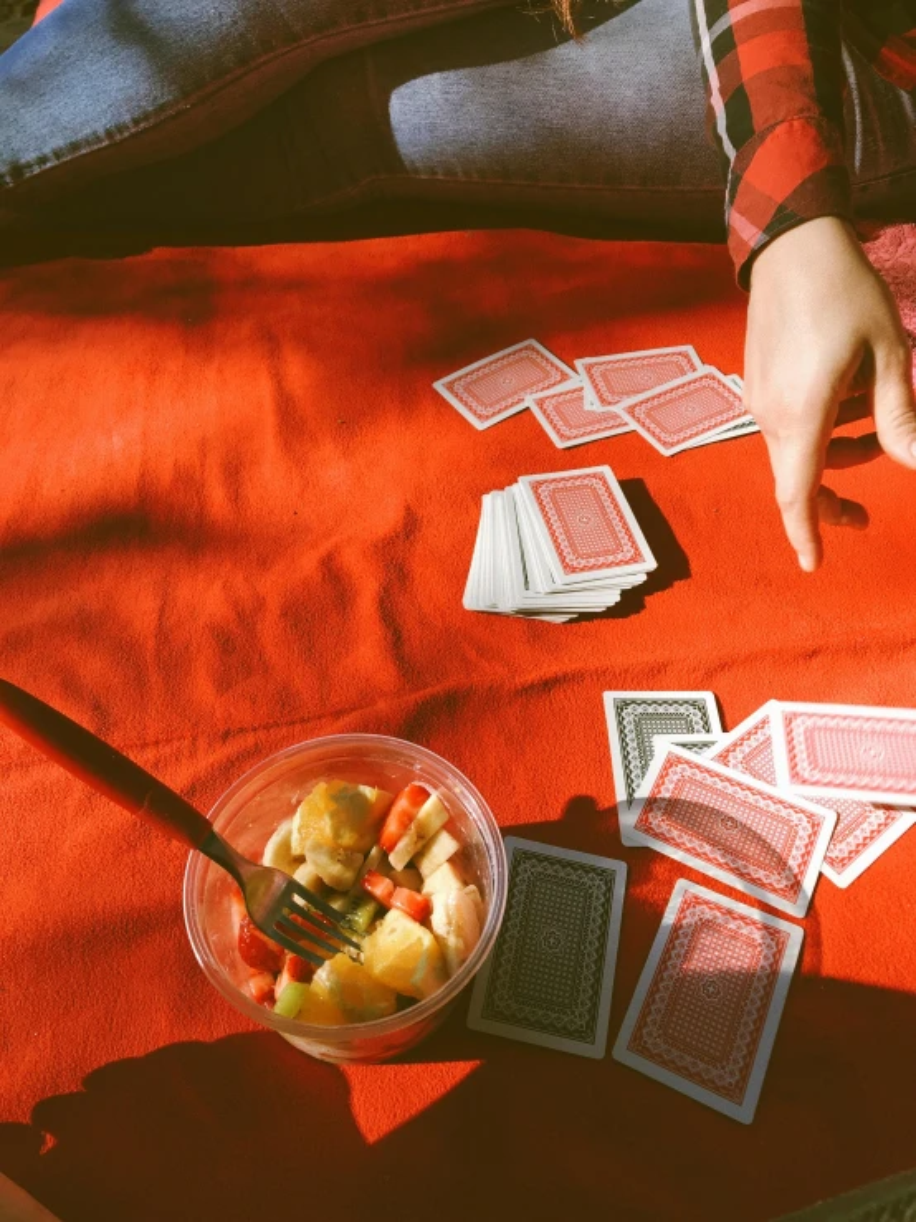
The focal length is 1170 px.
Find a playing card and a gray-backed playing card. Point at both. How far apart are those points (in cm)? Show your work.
Playing card: at (711, 999), depth ≈ 46.4 cm
Gray-backed playing card: at (553, 949), depth ≈ 47.7 cm
Offset across the image ≈ 6.4 cm
Depth offset = 47.7 - 46.4 = 1.3 cm
Distance = √(offset across the image² + depth offset²) = √(6.4² + 1.3²) = 6.5 cm
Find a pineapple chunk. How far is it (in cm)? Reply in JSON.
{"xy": [404, 956], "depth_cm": 41.4}
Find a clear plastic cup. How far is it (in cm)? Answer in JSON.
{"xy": [253, 834], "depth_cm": 47.3}
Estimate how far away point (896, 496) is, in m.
0.64
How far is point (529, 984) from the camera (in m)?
0.47
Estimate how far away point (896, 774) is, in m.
0.52
